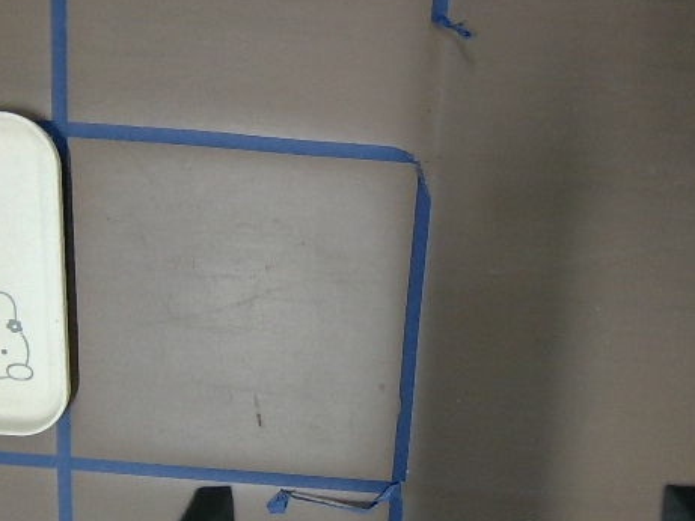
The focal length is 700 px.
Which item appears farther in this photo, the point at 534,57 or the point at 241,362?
the point at 241,362

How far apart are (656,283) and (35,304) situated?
0.422 metres

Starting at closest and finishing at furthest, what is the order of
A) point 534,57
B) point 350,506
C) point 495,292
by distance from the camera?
point 534,57 < point 495,292 < point 350,506

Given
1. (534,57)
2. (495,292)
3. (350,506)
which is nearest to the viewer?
(534,57)

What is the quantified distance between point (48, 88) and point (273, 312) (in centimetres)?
20.5

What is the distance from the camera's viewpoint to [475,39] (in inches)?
17.14

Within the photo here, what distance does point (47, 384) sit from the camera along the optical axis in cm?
50.7

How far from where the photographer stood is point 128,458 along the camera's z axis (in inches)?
20.30

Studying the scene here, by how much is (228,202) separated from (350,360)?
136 mm

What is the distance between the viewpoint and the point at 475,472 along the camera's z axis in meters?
0.497

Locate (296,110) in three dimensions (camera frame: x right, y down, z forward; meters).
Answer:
(-0.033, -0.097, 0.454)

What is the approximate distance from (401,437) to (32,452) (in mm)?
265

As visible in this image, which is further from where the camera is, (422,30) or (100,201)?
(100,201)

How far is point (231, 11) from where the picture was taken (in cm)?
44.4

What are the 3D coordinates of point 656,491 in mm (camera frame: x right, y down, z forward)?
(222, 167, 491)

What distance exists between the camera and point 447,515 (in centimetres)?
50.6

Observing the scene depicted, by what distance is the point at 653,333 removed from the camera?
0.466 metres

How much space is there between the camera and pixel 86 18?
1.485 ft

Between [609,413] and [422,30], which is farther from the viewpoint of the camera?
[609,413]

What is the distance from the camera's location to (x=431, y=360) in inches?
18.98

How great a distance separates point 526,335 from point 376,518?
174 millimetres

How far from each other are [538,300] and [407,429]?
130 mm

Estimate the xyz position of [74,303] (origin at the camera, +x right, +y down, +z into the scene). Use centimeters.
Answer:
(-18.6, 2.9, 49.4)
